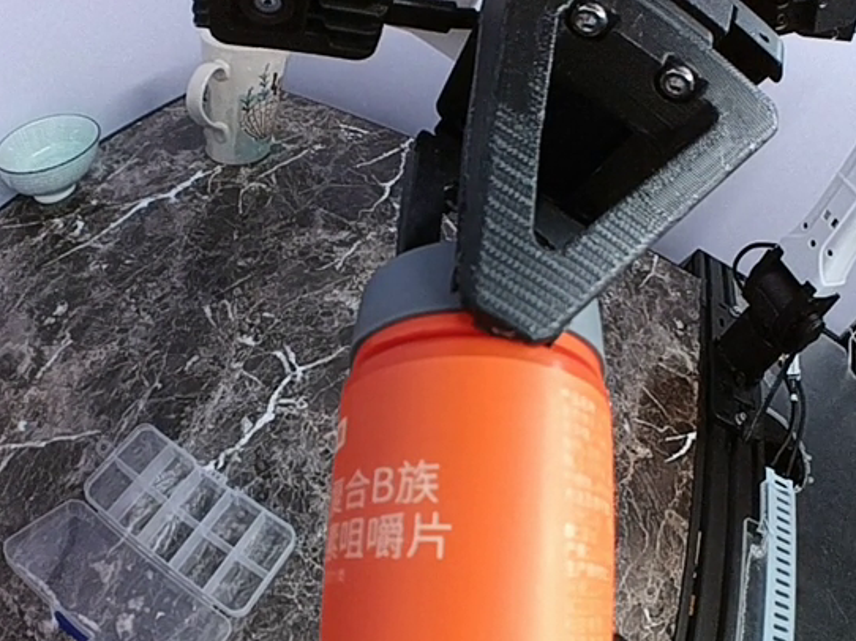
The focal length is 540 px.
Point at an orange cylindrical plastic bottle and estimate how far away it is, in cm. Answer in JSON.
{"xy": [469, 559], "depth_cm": 6.9}
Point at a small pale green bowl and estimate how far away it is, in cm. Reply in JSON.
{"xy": [70, 147], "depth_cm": 42.2}
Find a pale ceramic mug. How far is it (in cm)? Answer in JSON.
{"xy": [234, 92], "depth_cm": 44.2}
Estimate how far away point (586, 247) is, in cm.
8.6
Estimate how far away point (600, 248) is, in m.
0.087
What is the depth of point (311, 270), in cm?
45.4
